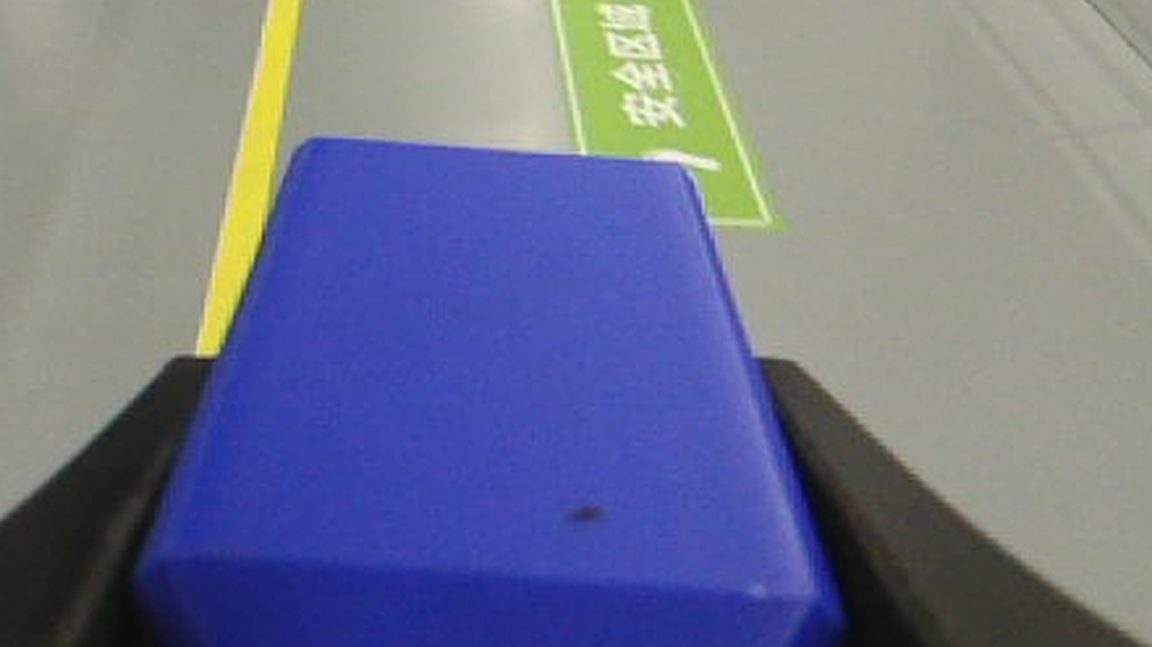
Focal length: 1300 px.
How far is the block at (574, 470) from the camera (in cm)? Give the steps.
True size ≈ 4.6 cm
Edge pixels: (176, 470), (792, 470)
Size in the image = 792 - 176 = 616 px
Depth = focal length * true size / size in the image = 1300 * 4.6 / 616 = 9.7 cm
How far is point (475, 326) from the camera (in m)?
0.116
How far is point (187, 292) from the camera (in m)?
1.627
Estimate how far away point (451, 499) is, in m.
0.094
